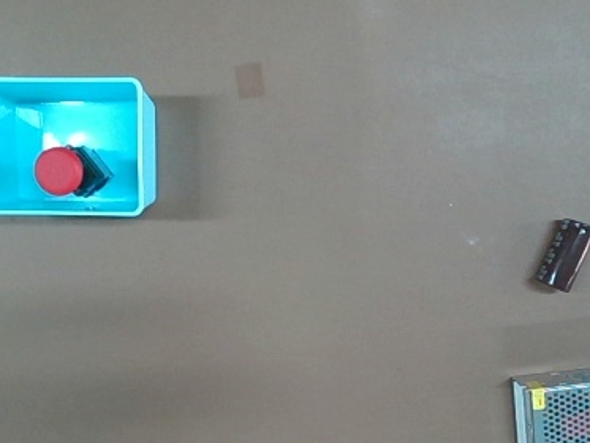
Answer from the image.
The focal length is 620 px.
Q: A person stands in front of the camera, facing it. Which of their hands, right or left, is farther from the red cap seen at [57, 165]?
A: Left
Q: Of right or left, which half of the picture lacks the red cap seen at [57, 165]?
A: Right
